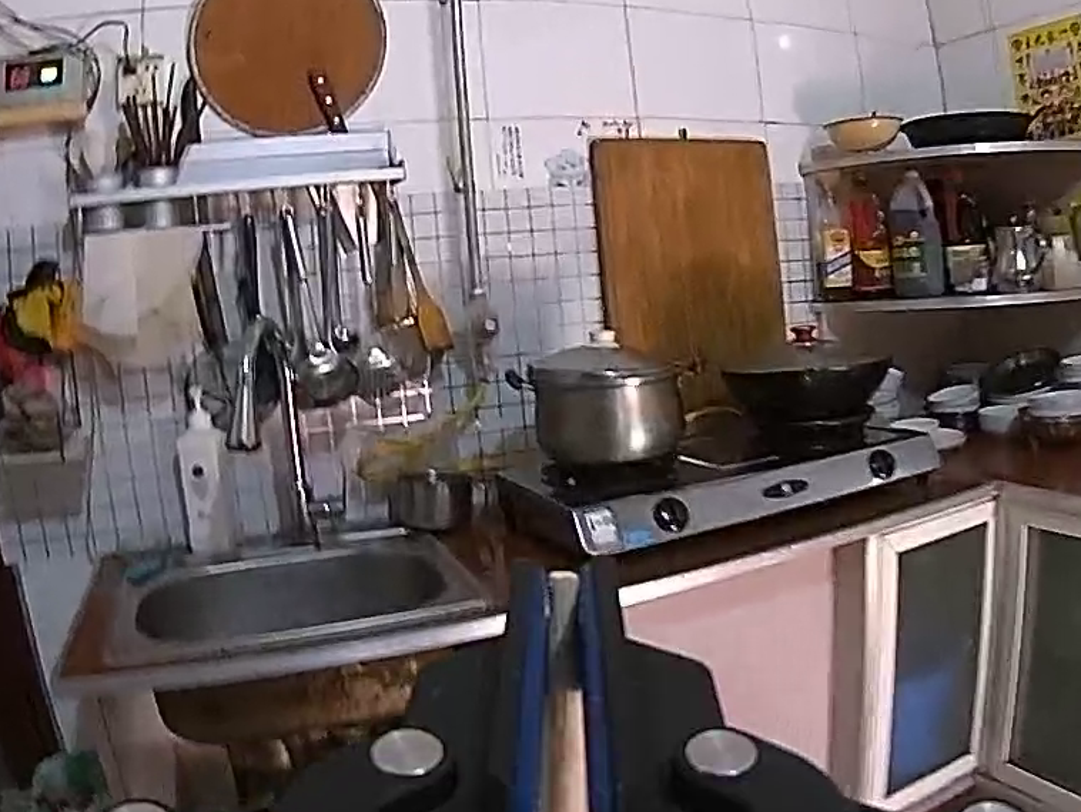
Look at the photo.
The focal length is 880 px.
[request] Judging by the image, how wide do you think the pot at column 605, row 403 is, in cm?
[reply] 24.5 cm
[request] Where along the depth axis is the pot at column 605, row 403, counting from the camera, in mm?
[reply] Roughly 1340 mm.
